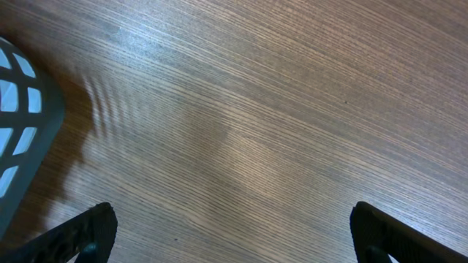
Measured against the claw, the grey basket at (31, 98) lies left.
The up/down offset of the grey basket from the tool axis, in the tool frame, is 2.2 cm up.
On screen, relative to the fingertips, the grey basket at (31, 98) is higher.
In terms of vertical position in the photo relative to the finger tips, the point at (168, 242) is further down.
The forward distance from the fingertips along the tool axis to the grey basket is 8.6 cm.
